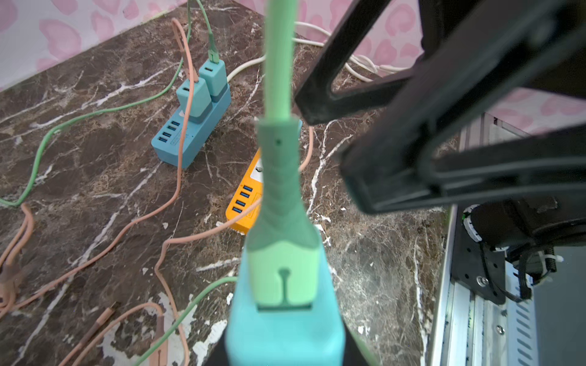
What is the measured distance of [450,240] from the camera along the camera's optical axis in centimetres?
32.0

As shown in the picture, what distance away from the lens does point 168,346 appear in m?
0.214

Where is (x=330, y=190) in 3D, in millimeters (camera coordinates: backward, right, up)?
(-329, 70, -13)

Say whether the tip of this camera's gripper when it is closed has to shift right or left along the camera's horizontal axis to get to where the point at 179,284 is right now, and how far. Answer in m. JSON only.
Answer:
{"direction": "left", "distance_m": 0.125}

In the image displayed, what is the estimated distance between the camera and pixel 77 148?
29.6cm

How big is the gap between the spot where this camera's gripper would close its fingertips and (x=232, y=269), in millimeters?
182

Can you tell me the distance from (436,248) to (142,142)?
0.478 m

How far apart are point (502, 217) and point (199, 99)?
440 mm

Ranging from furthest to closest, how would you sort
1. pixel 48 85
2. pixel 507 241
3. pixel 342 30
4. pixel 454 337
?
pixel 48 85
pixel 507 241
pixel 454 337
pixel 342 30

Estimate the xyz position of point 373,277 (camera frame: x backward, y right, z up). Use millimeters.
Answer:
(-279, 118, -122)

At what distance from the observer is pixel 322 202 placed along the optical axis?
1.045ft

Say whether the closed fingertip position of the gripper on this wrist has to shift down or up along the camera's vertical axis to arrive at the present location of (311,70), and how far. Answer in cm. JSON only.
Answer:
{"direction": "up", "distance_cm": 9.3}

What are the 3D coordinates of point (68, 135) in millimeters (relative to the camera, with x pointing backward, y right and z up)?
(-303, -324, 64)

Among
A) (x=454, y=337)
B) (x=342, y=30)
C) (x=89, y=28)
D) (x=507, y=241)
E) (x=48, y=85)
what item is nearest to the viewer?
(x=342, y=30)

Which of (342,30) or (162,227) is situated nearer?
(342,30)

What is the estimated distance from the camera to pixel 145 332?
0.216 metres

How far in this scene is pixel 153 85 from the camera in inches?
14.67

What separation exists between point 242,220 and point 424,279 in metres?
0.264

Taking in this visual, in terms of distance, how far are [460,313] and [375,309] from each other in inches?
4.76

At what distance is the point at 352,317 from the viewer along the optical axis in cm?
25.3

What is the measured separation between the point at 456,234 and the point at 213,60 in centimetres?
44.9

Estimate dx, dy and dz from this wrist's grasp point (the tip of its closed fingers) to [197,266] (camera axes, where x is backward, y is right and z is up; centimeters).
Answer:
(-15.7, -10.9, -4.6)

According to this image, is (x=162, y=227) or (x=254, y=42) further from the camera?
(x=254, y=42)

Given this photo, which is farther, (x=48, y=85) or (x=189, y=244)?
(x=48, y=85)

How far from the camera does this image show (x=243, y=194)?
0.273 m

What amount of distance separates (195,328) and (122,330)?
0.241ft

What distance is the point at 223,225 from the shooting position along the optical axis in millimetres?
266
